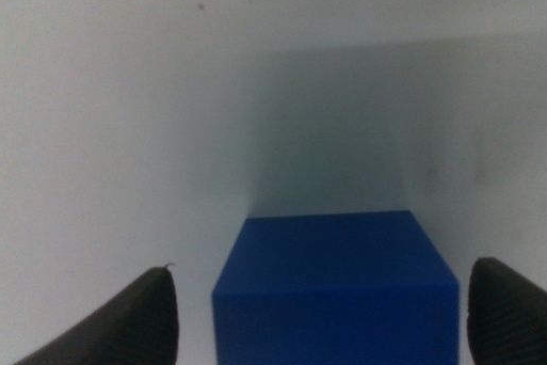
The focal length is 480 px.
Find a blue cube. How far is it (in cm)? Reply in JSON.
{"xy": [335, 291], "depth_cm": 10.6}
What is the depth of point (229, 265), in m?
0.121
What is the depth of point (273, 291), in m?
0.106
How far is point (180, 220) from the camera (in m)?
0.148
